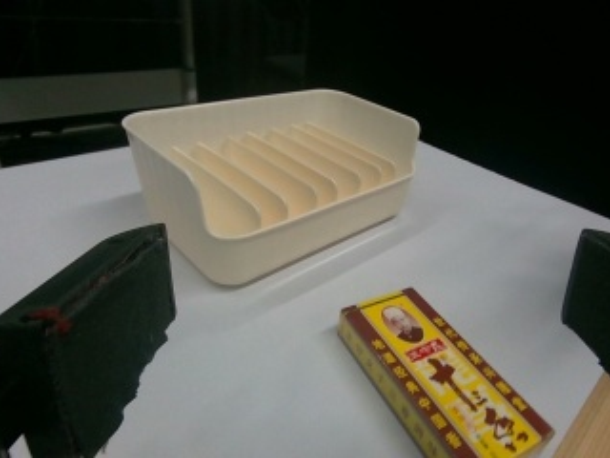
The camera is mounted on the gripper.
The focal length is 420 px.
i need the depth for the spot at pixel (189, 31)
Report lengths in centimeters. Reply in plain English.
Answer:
Somewhere near 173.3 centimeters.
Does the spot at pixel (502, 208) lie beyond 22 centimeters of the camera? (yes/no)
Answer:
yes
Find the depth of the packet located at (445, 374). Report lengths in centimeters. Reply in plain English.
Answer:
That's 22.6 centimeters.
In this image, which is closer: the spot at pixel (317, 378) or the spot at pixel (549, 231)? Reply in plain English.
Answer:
Going with the spot at pixel (317, 378).
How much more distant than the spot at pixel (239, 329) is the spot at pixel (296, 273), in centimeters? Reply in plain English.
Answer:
Around 5.2 centimeters deeper.
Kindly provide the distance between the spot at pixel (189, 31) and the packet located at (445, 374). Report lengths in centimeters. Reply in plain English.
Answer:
It's about 183.7 centimeters.
